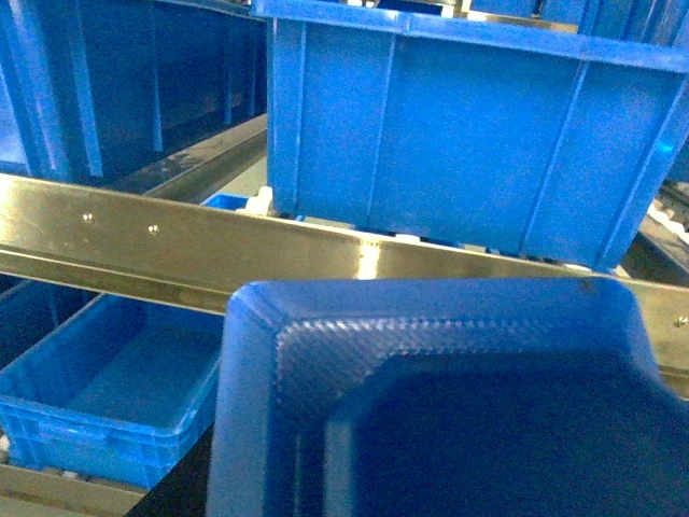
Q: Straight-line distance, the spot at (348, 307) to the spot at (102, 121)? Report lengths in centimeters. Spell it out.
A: Thirty-seven centimetres.
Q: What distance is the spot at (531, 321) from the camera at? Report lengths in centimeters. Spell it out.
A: Seven centimetres.
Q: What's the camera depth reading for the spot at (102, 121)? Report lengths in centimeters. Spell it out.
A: Thirty-six centimetres.
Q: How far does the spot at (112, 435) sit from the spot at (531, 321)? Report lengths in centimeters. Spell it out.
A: Seventy-two centimetres.
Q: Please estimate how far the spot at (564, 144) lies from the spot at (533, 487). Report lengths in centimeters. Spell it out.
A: Thirty-three centimetres.
